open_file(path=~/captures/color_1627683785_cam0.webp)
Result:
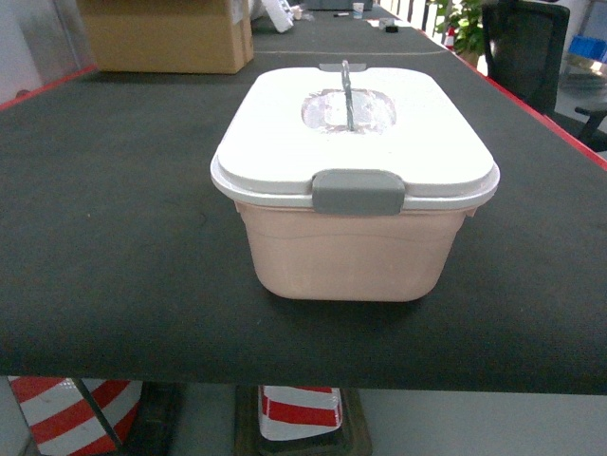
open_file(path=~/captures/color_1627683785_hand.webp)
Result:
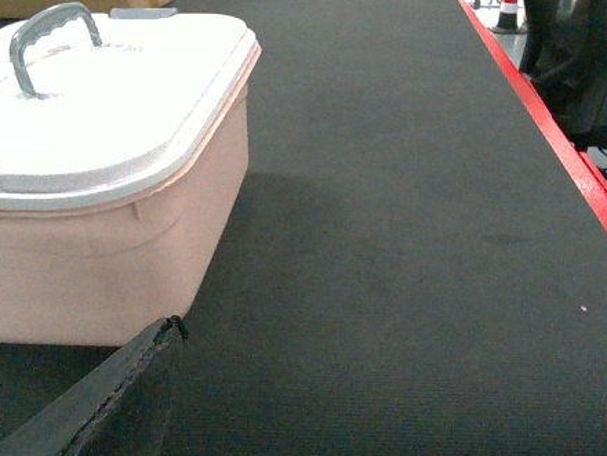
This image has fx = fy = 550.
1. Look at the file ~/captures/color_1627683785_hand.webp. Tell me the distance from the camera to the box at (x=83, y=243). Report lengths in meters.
0.325 m
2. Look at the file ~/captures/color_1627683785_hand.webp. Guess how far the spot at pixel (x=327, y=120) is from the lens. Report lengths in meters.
0.755 m
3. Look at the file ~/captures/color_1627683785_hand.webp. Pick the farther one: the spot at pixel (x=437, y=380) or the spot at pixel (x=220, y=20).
the spot at pixel (x=220, y=20)
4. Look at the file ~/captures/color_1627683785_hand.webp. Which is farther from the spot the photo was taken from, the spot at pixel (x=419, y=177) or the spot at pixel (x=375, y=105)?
the spot at pixel (x=375, y=105)
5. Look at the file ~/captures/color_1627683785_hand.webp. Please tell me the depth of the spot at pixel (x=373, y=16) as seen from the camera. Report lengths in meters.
1.256 m
